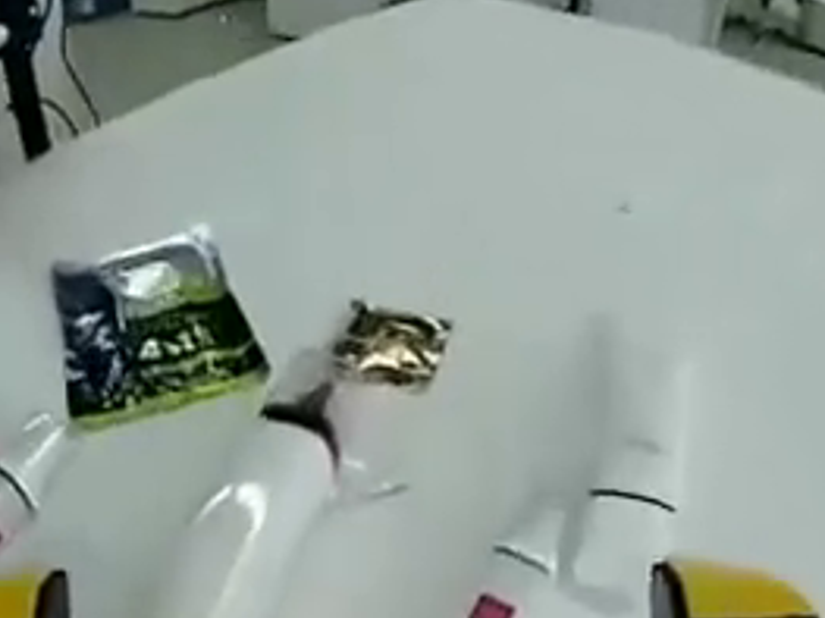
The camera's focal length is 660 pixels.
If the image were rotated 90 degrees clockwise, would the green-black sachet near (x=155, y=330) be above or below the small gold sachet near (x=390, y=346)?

Above.

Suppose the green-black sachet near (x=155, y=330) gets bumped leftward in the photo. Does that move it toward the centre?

No.

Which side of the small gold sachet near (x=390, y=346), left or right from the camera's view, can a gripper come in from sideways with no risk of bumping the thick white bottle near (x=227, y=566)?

Right.

